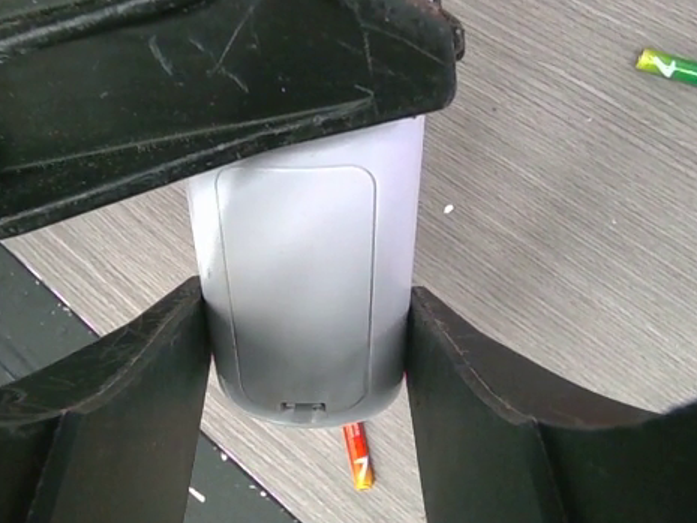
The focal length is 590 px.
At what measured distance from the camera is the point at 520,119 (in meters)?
0.307

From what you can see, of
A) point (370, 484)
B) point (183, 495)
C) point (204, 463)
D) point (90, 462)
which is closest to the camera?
point (90, 462)

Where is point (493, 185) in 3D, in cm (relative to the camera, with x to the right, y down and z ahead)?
(7.6, -4.0, 31.1)

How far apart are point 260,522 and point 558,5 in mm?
327

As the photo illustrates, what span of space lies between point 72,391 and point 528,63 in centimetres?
29.0

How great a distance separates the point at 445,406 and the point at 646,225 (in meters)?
0.237

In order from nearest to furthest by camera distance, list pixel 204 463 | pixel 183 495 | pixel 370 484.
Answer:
pixel 183 495 < pixel 370 484 < pixel 204 463

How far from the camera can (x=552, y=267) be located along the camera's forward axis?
0.306 meters

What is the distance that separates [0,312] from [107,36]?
36.7 centimetres

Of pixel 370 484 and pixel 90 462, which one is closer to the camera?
pixel 90 462

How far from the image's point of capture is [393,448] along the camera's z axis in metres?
0.326

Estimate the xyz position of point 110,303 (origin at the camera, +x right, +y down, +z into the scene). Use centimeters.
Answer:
(-14.9, 2.6, 36.1)

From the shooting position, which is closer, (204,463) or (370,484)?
(370,484)

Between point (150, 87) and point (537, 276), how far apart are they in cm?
26.2

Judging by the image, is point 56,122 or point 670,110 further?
point 670,110

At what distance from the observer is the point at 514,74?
30.7 centimetres

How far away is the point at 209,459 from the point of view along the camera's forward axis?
34.8cm

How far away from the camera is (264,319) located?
0.389 feet

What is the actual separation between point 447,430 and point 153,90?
7.2 cm

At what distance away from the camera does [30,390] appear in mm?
76

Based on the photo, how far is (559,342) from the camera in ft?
1.005

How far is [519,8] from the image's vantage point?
1.004 feet

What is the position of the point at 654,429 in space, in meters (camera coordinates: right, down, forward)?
(0.022, 0.012, 0.044)
